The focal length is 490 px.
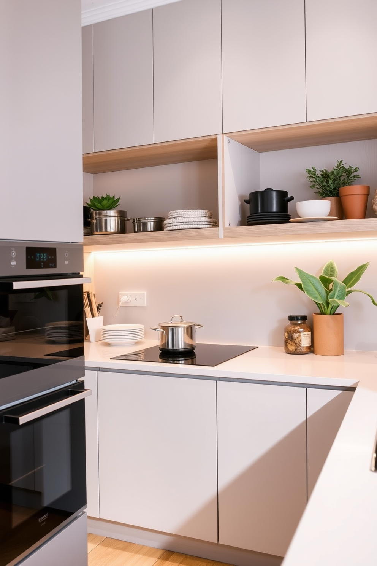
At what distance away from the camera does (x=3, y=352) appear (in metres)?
1.23

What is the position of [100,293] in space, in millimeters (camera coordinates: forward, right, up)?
(2922, -524, -60)

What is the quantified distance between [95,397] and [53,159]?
1.16 metres

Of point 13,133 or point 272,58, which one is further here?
point 272,58

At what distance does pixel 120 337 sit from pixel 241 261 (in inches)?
29.2

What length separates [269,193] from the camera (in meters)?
2.15

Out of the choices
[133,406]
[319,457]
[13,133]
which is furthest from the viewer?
[133,406]

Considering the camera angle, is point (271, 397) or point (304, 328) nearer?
point (271, 397)

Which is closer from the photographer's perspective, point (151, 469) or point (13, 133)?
point (13, 133)

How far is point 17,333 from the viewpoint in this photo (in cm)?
127

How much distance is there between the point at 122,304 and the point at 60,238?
4.82ft

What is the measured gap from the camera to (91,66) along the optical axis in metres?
2.48

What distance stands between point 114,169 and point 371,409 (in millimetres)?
1991

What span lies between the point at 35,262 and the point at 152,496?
125 centimetres

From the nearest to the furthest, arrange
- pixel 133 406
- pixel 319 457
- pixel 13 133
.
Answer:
pixel 13 133
pixel 319 457
pixel 133 406

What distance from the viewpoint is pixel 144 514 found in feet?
6.87

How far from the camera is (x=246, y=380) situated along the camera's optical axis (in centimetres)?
190

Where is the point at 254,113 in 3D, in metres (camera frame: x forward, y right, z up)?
(2.12, 0.28, 0.73)

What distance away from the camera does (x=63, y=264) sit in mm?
1417

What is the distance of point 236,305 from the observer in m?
2.56

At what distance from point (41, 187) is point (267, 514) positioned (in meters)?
1.44

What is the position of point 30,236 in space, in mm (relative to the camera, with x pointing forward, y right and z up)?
(1299, -415, 122)

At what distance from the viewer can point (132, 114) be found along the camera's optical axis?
7.79 feet
